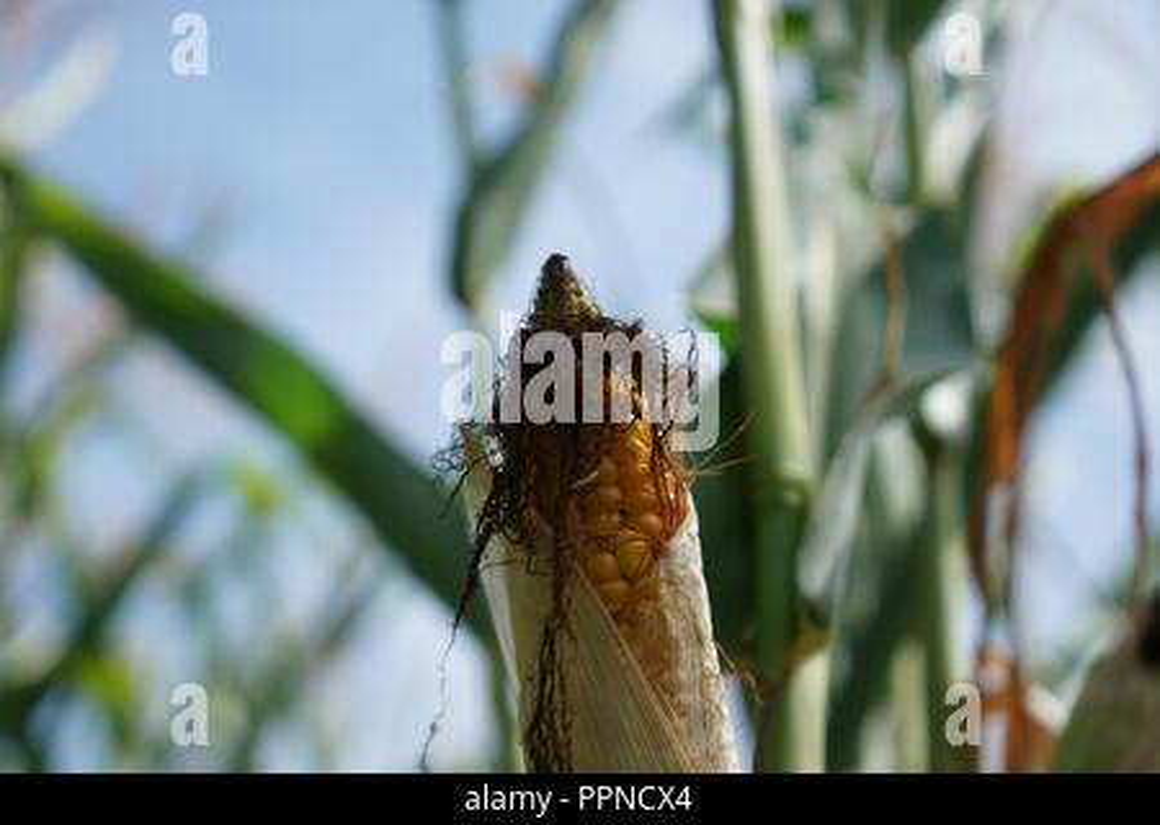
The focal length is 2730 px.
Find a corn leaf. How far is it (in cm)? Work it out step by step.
Pixel: (846, 504)
Edges: (808, 614), (926, 375)
Size in pixels = sqrt((926 - 808)^2 + (614 - 375)^2) = 267 px
Actual size: about 8.6 cm
Distance = focal length * actual size / size in pixels = 2730 * 8.6 / 267 = 87.9 cm
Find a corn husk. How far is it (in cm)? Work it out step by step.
Pixel: (609, 661)
Edges: (465, 436), (723, 769)
Size in pixels = sqrt((723 - 465)^2 + (769 - 436)^2) = 421 px
Actual size: about 10.4 cm
Distance = focal length * actual size / size in pixels = 2730 * 10.4 / 421 = 67.4 cm
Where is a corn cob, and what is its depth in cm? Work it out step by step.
Pixel: (614, 571)
Edges: (547, 266), (645, 766)
Size in pixels = sqrt((645 - 547)^2 + (766 - 266)^2) = 510 px
Actual size: about 12.7 cm
Distance = focal length * actual size / size in pixels = 2730 * 12.7 / 510 = 68.0 cm
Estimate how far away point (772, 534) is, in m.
0.884
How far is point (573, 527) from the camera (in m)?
0.682
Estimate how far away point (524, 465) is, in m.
0.697
